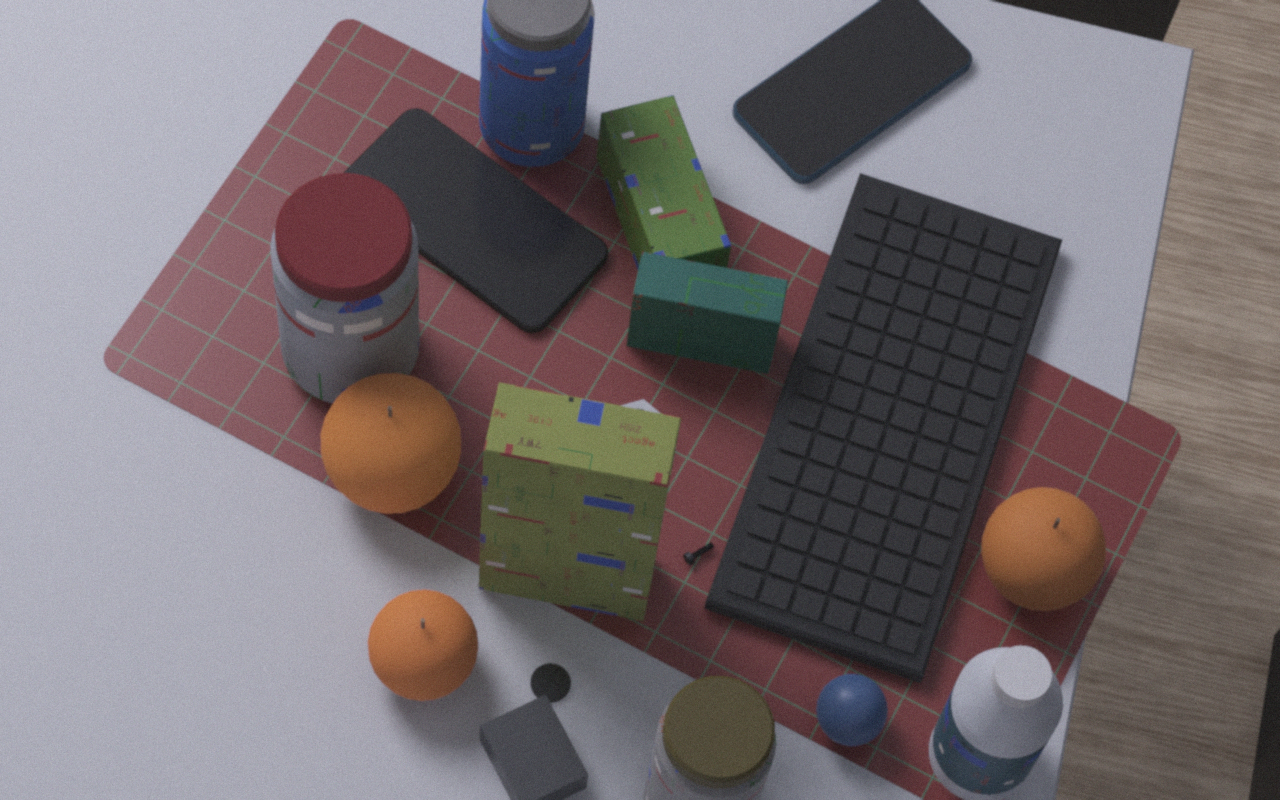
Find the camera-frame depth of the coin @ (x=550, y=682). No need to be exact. That's 5 feet.
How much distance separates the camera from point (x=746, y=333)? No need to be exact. It's about 5 feet away.
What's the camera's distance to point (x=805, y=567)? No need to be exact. Depth: 5 feet.
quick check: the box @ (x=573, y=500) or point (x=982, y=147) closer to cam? The closer one is the box @ (x=573, y=500).
